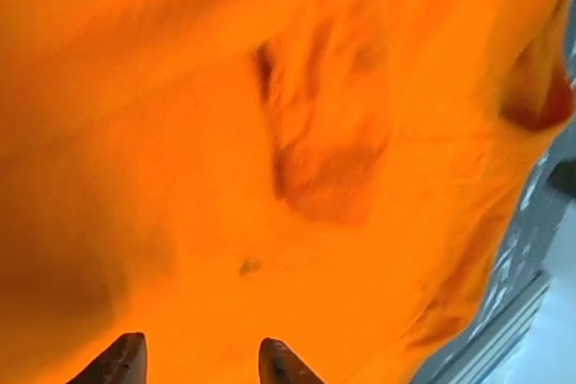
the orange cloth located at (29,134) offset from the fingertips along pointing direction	1 centimetre.
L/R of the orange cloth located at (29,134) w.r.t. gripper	Left.
